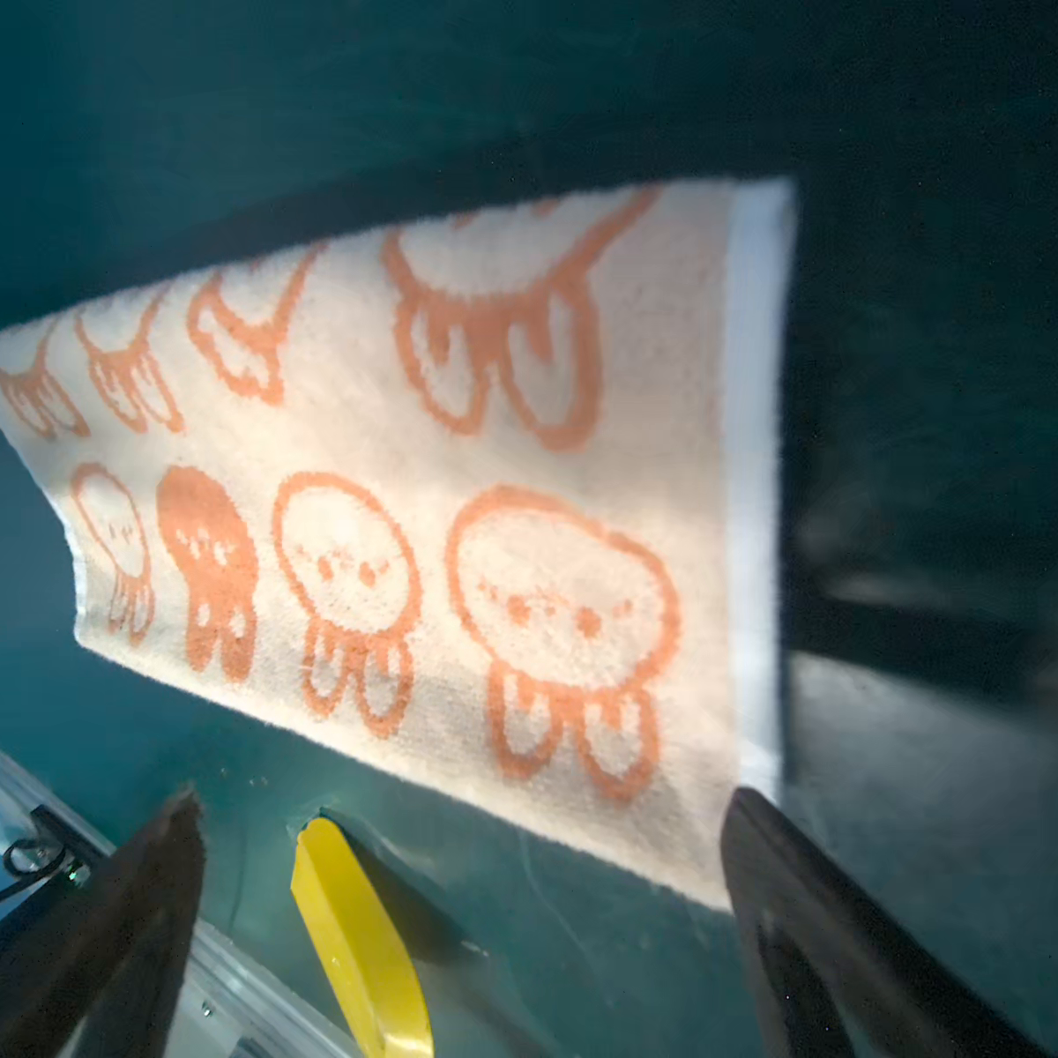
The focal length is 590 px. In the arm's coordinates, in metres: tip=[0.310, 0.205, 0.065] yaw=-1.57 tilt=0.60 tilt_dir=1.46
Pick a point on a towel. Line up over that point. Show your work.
Towel: pixel (400, 460)
Going straight down, the gripper lands at: (548, 682)
Offset right in the image ≈ -0.037 m
Offset up in the image ≈ 0.041 m
Image right, in the arm's axes = (cos(yaw), sin(yaw)) = (cos(-1.57), sin(-1.57)) = (0.001, -1.000)
Image up, in the arm's axes = (-sin(yaw), cos(yaw)) = (1.000, 0.001)
Move = offset right × image right + offset up × image up = -0.037 × (0.001, -1.000) + 0.041 × (1.000, 0.001) = (0.041, 0.037) m
Target = tip + move = (0.310, 0.205) + (0.041, 0.037) = (0.351, 0.242) m
Length of the move = √(0.041² + 0.037²) = 0.055 m
Already lined up (within 0.02 m)? 0.055 ≥ 0.02, so no
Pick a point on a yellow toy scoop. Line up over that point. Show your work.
Yellow toy scoop: pixel (359, 945)
Going straight down, the gripper lands at: (548, 682)
Offset right in the image ≈ -0.061 m
Offset up in the image ≈ -0.132 m
Image right, in the arm's axes = (cos(yaw), sin(yaw)) = (cos(-1.57), sin(-1.57)) = (0.001, -1.000)
Image up, in the arm's axes = (-sin(yaw), cos(yaw)) = (1.000, 0.001)
Move = offset right × image right + offset up × image up = -0.061 × (0.001, -1.000) + (-0.132) × (1.000, 0.001) = (-0.132, 0.061) m
Target = tip + move = (0.310, 0.205) + (-0.132, 0.061) = (0.178, 0.266) m
Length of the move = √((-0.132)² + 0.061²) = 0.145 m
Already lined up (within 0.02 m)? 0.145 ≥ 0.02, so no
